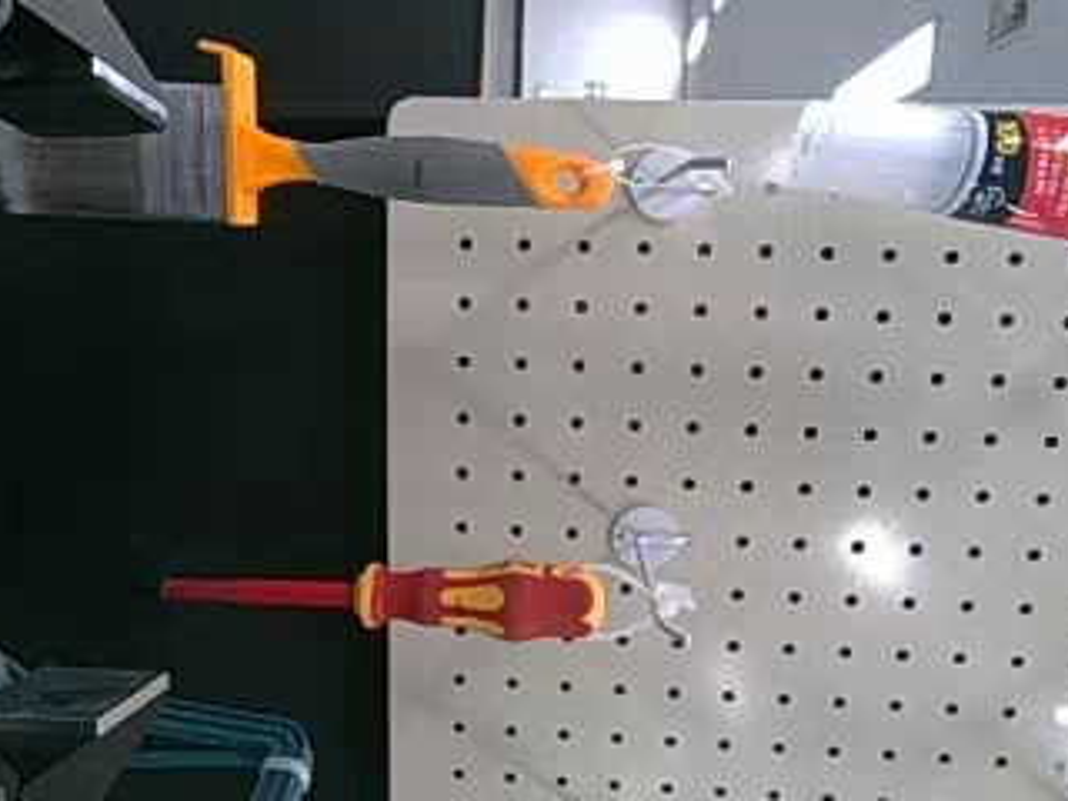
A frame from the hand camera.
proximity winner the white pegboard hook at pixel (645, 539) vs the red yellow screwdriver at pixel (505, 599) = the red yellow screwdriver
